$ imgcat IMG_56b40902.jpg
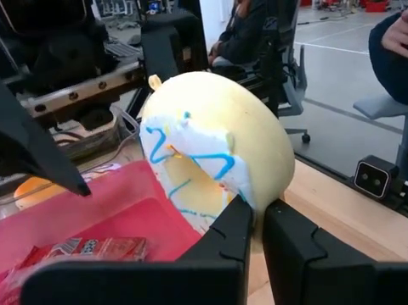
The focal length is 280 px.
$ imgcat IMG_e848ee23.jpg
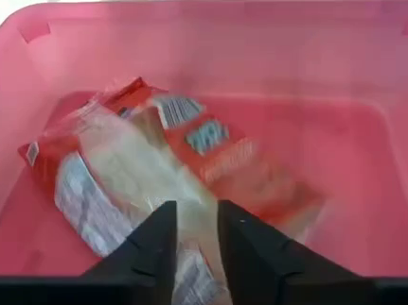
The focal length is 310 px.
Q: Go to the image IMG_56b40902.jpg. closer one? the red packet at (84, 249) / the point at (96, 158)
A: red packet at (84, 249)
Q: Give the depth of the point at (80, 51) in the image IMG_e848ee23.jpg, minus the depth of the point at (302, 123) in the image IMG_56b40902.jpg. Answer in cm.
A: -199.8
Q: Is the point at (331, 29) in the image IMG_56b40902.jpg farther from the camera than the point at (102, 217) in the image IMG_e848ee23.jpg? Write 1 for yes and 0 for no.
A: 1
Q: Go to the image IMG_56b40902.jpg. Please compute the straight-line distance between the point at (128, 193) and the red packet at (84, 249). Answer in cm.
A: 10.5
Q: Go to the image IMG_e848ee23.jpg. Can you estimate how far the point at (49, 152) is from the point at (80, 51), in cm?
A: 8.7
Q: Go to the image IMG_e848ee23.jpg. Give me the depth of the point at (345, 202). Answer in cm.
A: 17.3
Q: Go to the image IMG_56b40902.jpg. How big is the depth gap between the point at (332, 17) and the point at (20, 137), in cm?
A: 498.3
